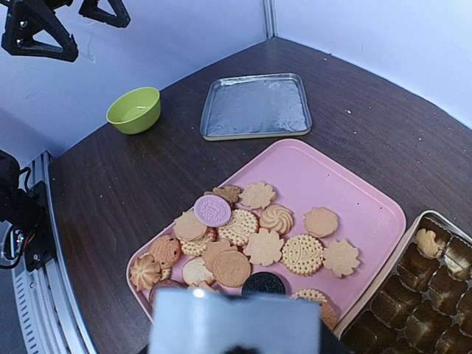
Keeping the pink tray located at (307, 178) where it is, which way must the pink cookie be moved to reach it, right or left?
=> Right
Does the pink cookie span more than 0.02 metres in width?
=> Yes
